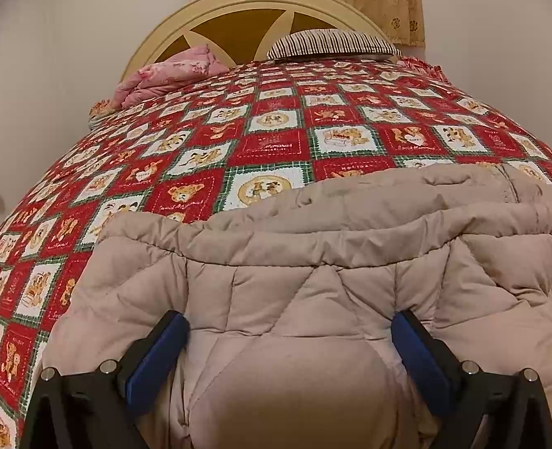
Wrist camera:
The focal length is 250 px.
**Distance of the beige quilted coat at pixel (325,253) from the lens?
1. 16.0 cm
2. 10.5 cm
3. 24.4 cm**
2. 10.5 cm

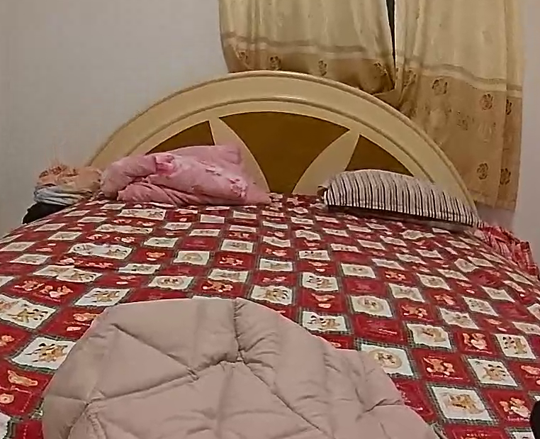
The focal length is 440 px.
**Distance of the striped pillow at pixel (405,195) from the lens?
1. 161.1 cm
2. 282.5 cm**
1. 161.1 cm

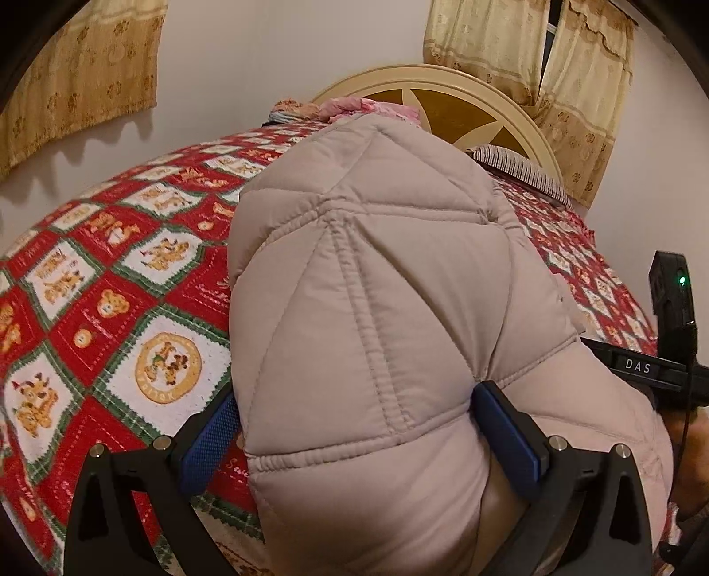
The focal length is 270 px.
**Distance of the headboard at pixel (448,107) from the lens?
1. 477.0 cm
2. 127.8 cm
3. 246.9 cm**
2. 127.8 cm

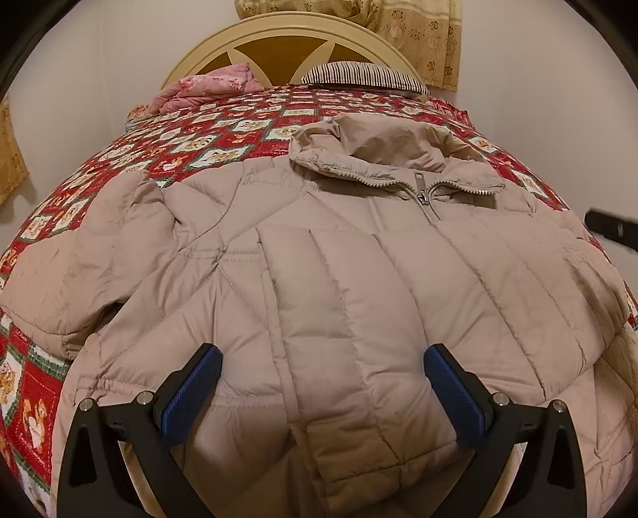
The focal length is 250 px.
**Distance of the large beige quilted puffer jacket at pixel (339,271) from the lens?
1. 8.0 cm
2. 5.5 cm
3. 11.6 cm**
3. 11.6 cm

